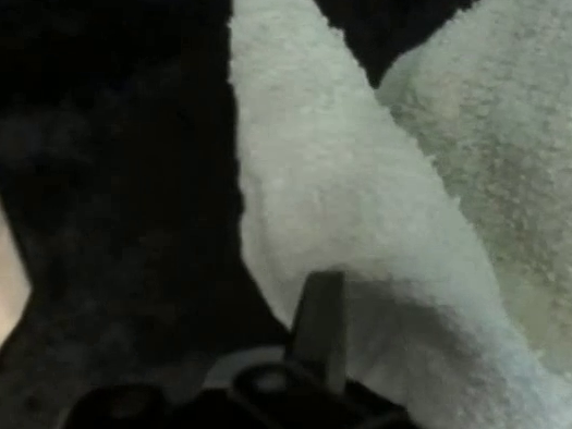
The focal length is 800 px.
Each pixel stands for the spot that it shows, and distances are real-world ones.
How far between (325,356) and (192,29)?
104mm

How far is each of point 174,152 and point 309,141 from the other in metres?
0.051

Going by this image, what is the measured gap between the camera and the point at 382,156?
16.0 cm

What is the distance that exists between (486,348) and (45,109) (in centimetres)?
11.8

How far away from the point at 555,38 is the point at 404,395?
0.088 metres

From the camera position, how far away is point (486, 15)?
0.629ft

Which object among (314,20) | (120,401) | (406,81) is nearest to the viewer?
(120,401)

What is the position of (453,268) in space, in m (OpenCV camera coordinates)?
(0.033, 0.011, 0.154)

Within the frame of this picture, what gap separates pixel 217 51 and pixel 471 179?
0.230 ft

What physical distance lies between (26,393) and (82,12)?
0.304 feet

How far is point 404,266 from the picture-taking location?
15.3 cm

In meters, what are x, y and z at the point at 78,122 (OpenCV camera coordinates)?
(-0.049, -0.022, 0.201)

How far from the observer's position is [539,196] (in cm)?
17.4

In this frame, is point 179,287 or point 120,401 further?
point 179,287

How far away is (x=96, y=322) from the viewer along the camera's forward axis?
206 mm

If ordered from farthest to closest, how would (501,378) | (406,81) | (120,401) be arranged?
(406,81) → (501,378) → (120,401)

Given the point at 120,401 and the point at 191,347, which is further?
the point at 191,347

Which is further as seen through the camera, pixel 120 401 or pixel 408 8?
pixel 408 8

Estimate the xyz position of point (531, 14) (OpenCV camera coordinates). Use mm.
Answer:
(58, -48, 184)

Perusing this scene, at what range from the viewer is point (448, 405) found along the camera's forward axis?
6.22 inches

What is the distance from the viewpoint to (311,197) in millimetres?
161

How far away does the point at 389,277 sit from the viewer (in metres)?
0.154

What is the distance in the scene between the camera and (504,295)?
0.567 ft
